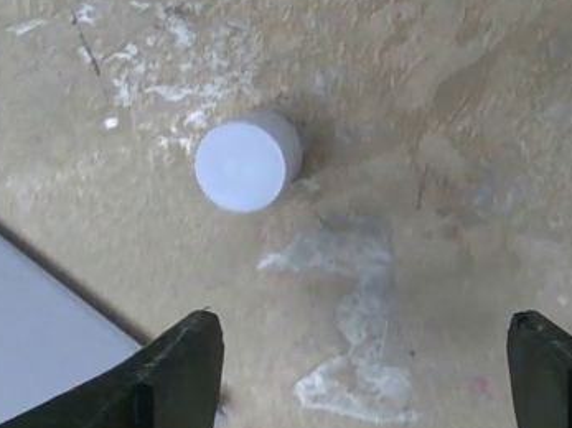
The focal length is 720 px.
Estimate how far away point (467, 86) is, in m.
0.162
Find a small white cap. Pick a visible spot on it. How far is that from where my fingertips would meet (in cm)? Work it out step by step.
Where the fingertips would meet: pixel (363, 378), depth ≈ 14.8 cm
Small white cap: pixel (246, 162), depth ≈ 15.0 cm
Forward = object depth − fingertip depth = 15.0 − 14.8 = 0.2 cm
Right of the fingertips ≈ -2.4 cm
Down from the fingertips ≈ -4.5 cm
Total distance = √(forward² + right² + down²) = √(0.2² + (-2.4)² + (-4.5)²) = 5.1 cm
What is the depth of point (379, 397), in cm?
18.9
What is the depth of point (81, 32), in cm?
16.3
